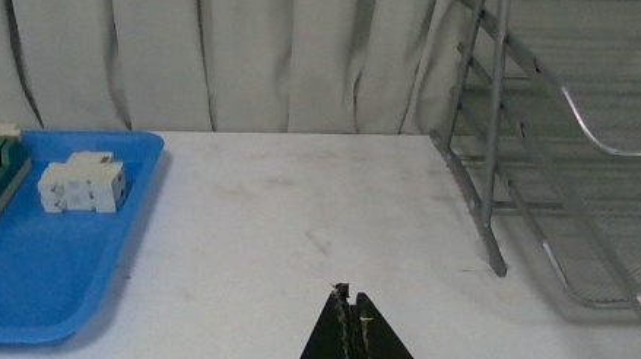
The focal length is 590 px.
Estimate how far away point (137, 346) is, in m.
0.440
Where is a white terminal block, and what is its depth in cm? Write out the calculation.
Location: (88, 183)
Edges: (38, 182), (126, 182)
Size in the image = 126 - 38 = 88 px
Physical size ≈ 8.4 cm
Distance = focal length * physical size / size in the image = 590 * 8.4 / 88 = 56.3 cm
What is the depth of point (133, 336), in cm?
44.8
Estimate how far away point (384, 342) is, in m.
0.084
